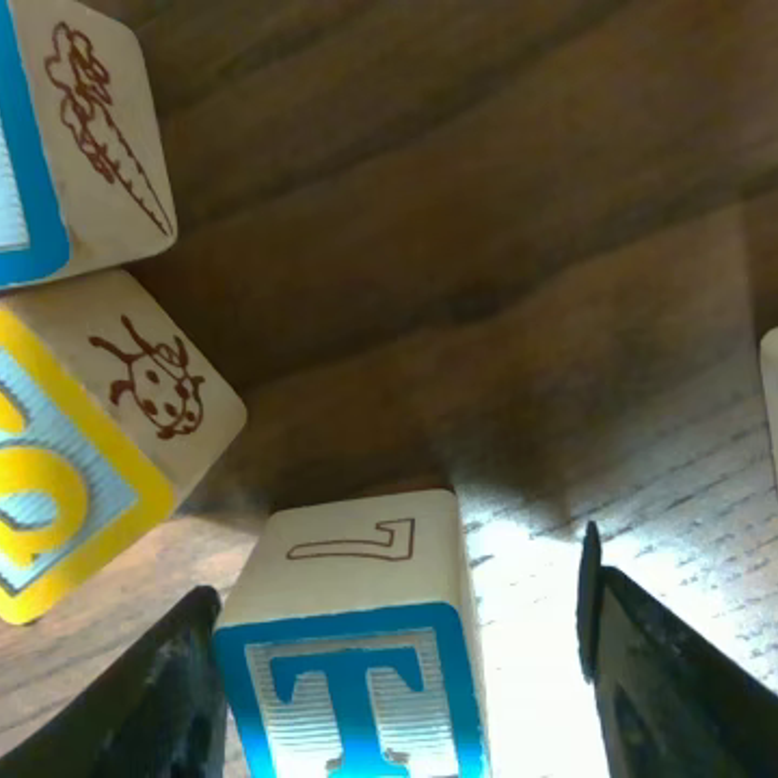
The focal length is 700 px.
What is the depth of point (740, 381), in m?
0.101
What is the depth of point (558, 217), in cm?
9.7
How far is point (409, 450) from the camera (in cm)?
10.8
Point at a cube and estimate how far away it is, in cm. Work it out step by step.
Pixel: (346, 647)
Opposite edges: (217, 652), (474, 632)
Apparent span = sqrt((474 - 217)^2 + (652 - 632)^2) = 258 px
Real span ≈ 3.1 cm
Distance from the camera = focal length * real span / apparent span = 700 * 3.1 / 258 = 8.4 cm
